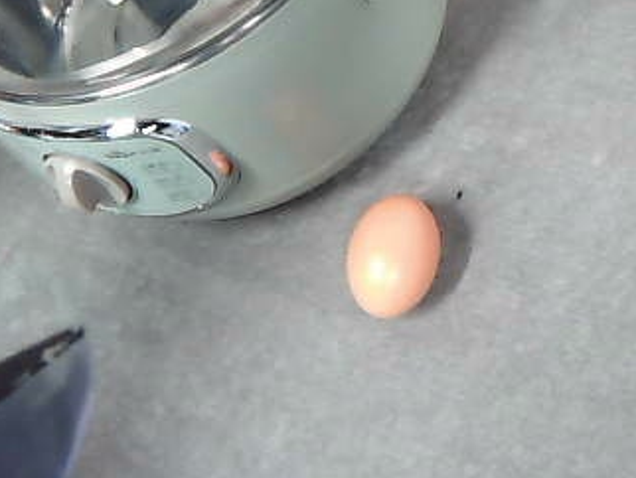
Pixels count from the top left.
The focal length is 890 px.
Prompt: Counting pixel columns from the left edge, does the knob near [87, 184] come after the middle column?
Options: yes | no
Response: no

Prompt: If I tell someone standing where the camera is to look right of the egg near [394, 243] to find the knob near [87, 184], is that correct advice?
Options: yes | no
Response: no

